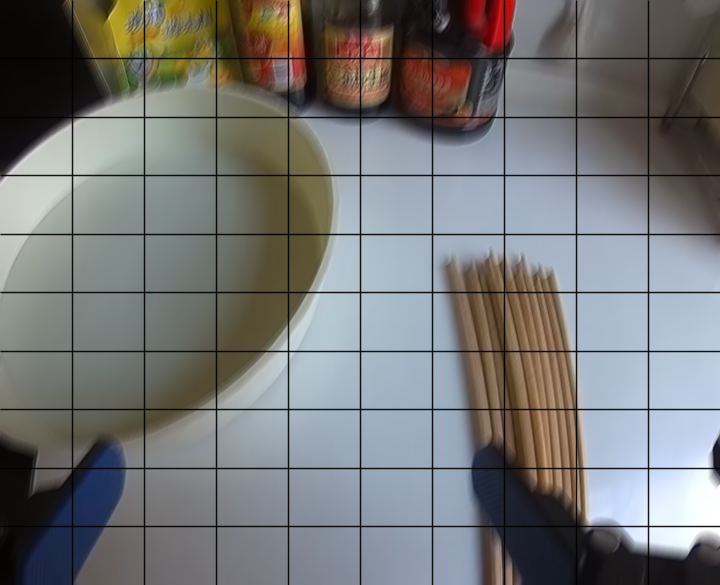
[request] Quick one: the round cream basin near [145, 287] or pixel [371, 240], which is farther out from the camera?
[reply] Pixel [371, 240].
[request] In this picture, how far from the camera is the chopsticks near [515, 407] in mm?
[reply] About 264 mm.
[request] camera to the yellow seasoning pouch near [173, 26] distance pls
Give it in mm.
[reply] About 343 mm.
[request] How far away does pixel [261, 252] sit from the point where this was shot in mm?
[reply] About 291 mm.
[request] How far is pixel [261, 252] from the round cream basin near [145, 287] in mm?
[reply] About 86 mm.
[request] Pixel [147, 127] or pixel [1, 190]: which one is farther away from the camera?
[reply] Pixel [147, 127].
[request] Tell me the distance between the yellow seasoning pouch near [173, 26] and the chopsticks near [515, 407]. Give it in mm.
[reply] About 448 mm.
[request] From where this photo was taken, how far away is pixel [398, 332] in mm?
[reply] About 291 mm.
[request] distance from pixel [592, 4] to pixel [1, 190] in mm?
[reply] About 599 mm.
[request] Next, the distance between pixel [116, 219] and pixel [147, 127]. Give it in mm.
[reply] About 90 mm.
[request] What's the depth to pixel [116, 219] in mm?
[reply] About 302 mm.
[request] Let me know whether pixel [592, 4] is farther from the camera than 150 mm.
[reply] Yes.
